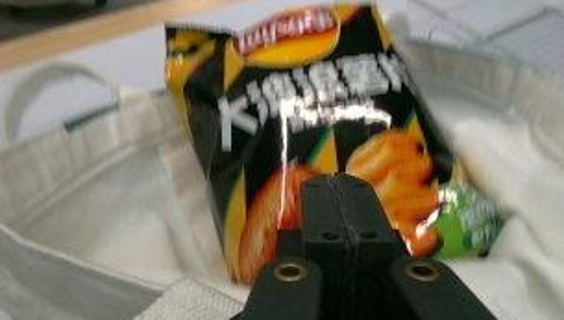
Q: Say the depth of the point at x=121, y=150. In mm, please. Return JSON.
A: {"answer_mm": 229}
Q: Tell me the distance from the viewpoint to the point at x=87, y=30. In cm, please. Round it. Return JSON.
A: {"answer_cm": 46}
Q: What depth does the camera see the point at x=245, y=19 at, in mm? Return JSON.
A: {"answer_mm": 447}
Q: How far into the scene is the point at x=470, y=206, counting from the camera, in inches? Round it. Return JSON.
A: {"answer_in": 7}
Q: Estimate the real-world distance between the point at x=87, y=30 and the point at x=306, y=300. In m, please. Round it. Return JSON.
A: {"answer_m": 0.49}
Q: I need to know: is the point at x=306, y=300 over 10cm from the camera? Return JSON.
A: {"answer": false}
